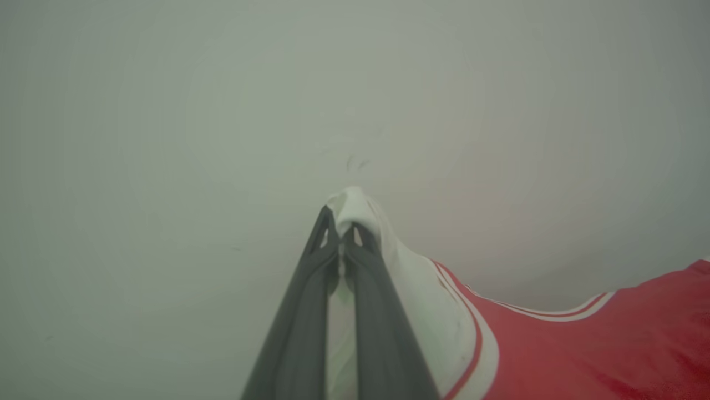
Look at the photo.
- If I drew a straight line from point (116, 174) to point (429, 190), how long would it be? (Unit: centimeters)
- 29.5 cm
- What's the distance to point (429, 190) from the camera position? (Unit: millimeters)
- 270 mm
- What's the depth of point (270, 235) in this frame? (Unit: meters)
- 0.274 m
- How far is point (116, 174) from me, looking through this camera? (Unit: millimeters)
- 245 mm
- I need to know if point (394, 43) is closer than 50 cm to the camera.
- yes
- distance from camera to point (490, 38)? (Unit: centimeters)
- 23.1 cm
